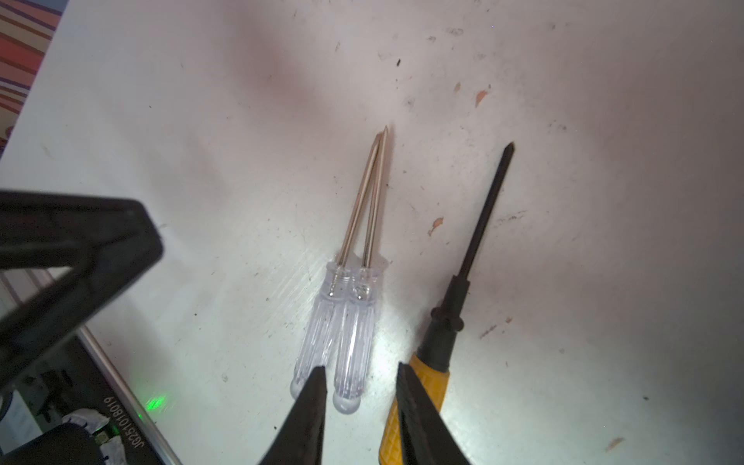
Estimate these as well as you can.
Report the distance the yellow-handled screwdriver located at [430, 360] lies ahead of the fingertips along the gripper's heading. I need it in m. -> 0.023 meters
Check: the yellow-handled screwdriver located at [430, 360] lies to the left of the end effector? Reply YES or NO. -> NO
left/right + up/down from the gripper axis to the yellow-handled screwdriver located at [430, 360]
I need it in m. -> 0.036 meters right / 0.020 meters down
